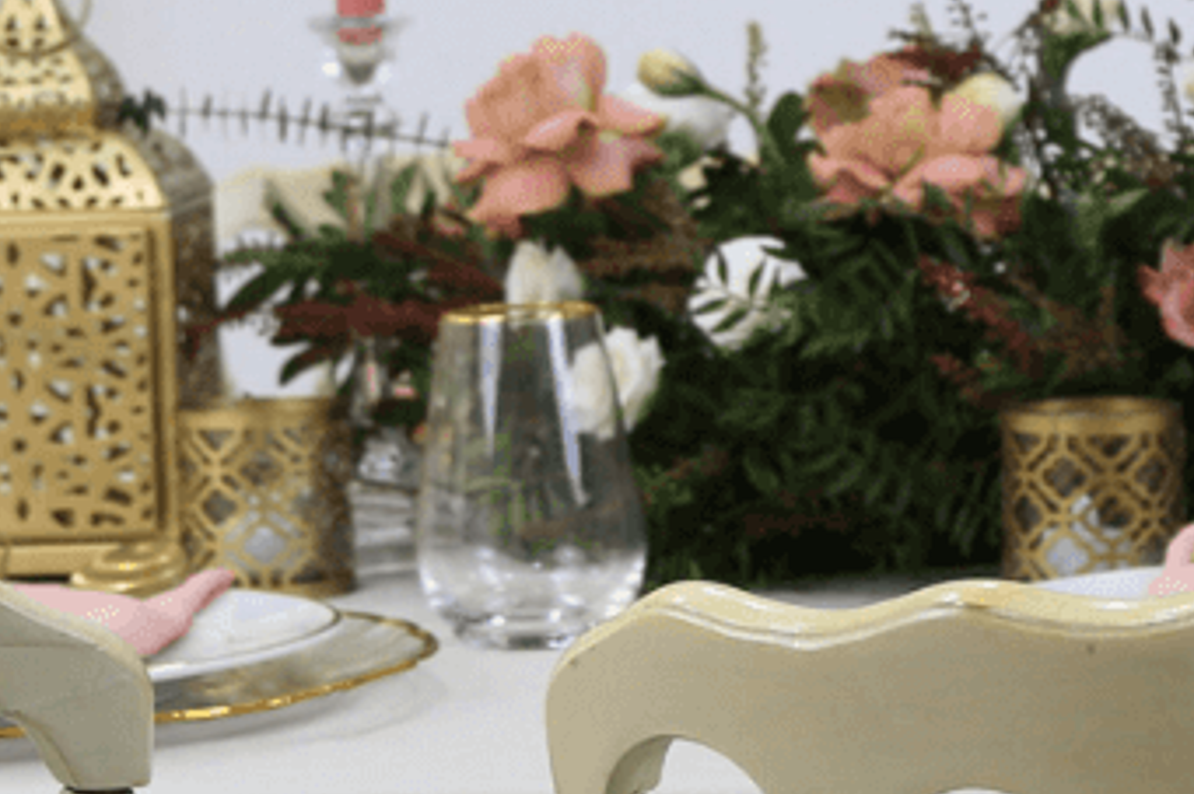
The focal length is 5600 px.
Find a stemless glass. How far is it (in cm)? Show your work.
Position in the image: (526, 480)
Edges: (519, 306), (533, 648)
Apparent size = sqrt((533 - 519)**2 + (648 - 306)**2) = 342 px
True size ~ 12.9 cm
Distance = focal length * true size / apparent size = 5600 * 12.9 / 342 = 211.2 cm
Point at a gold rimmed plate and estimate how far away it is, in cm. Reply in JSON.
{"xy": [239, 683], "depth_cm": 197.1}
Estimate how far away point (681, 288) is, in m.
2.235
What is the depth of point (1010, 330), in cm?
216.3
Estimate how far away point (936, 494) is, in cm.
221.4
